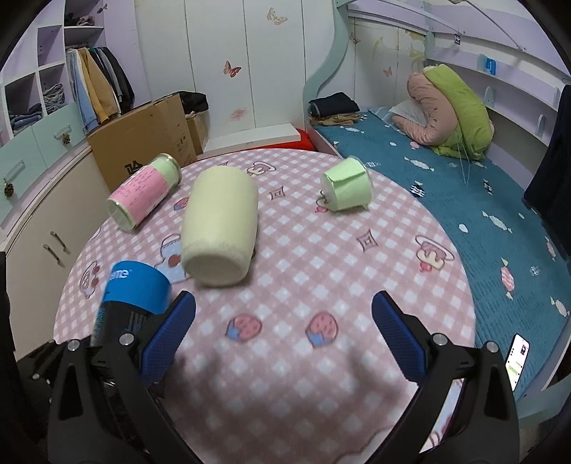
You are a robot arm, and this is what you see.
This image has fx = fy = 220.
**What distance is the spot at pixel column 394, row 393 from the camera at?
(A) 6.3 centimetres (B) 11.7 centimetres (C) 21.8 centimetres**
B

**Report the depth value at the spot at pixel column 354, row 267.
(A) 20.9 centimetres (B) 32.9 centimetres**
A

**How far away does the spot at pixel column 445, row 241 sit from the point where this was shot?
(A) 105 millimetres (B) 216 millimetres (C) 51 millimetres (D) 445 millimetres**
B

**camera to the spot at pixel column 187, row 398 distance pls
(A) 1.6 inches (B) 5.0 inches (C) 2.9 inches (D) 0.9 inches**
B

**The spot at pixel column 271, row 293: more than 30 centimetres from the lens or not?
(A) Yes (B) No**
B

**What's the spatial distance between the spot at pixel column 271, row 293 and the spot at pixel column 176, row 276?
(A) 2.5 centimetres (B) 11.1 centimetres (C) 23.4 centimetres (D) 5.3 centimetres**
B

